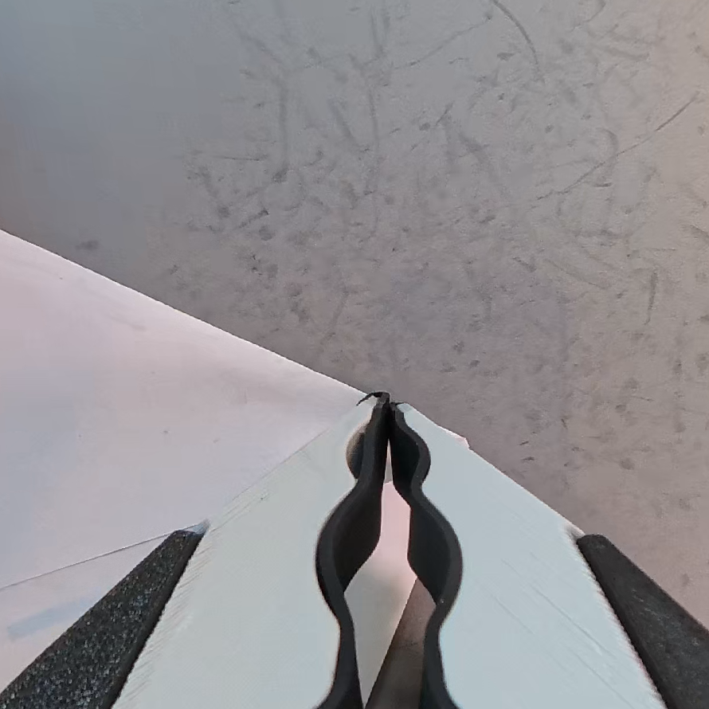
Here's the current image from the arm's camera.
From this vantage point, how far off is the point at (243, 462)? Looks like 15.1 centimetres.
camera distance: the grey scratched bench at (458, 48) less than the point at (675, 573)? no
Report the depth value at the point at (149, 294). The depth is 16.3 centimetres.
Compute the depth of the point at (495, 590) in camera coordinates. 8.1 centimetres from the camera.
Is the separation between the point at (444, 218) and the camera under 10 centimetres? no
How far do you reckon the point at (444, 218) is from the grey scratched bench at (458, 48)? Roughly 4.4 centimetres.
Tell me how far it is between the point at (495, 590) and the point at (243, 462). ~8.3 centimetres
